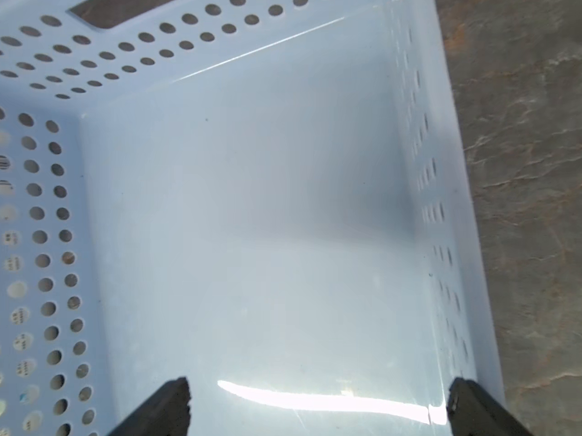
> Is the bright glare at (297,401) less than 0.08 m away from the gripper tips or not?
Nope.
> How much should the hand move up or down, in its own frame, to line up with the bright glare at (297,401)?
Down: 0.083 m.
